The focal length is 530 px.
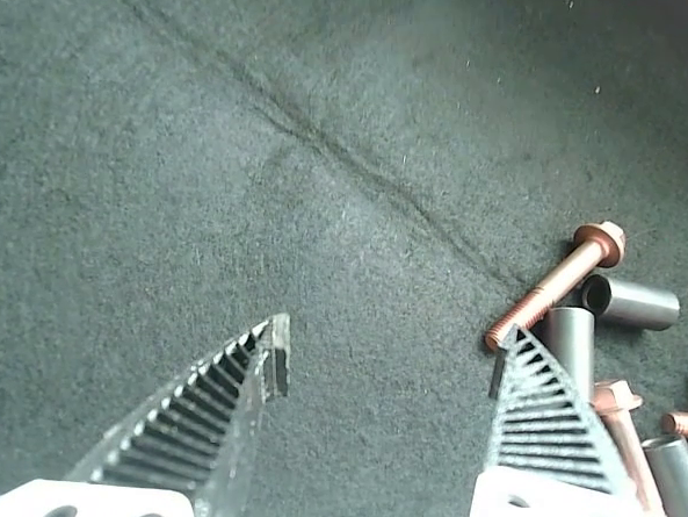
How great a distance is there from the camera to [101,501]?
7.2 centimetres

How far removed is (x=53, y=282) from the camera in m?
0.145

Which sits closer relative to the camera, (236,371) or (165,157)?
(236,371)

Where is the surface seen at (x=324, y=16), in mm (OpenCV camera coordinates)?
(-8, -94, 206)

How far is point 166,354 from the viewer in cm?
14.9

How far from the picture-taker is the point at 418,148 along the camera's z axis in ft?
0.661

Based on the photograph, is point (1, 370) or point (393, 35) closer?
point (1, 370)

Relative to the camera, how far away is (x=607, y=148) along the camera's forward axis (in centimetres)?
23.7

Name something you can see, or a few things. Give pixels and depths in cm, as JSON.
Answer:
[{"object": "bolt", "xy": [555, 284], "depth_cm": 19.2}, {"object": "sleeve", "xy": [630, 301], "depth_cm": 19.5}]

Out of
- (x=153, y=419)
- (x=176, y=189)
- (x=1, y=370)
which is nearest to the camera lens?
(x=153, y=419)

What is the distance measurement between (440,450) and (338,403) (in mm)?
37

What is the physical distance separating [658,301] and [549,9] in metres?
0.144

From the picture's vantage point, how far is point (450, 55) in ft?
0.729

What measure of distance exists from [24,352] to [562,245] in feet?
0.616

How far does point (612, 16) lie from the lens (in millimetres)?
268

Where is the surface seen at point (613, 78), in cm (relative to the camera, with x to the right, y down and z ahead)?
(12.7, -8.5, 25.3)

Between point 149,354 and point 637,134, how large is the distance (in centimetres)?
23.0

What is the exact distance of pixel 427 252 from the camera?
188mm
